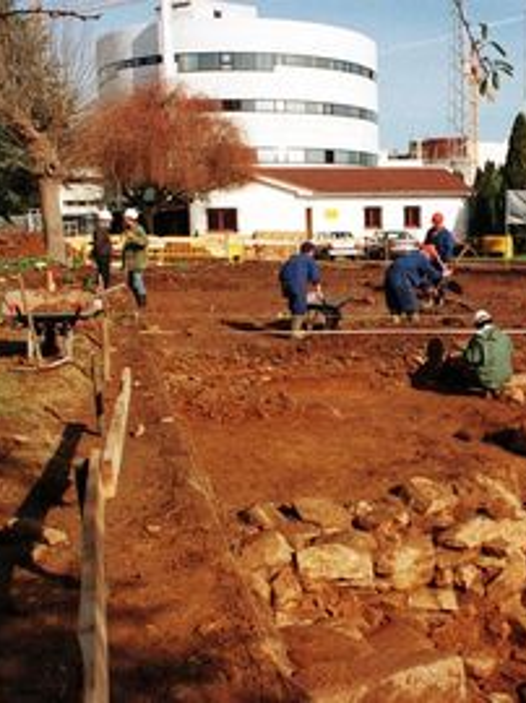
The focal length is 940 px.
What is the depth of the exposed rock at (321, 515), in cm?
626.2
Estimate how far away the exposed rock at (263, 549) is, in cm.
534.4
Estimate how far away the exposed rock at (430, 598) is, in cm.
574.8
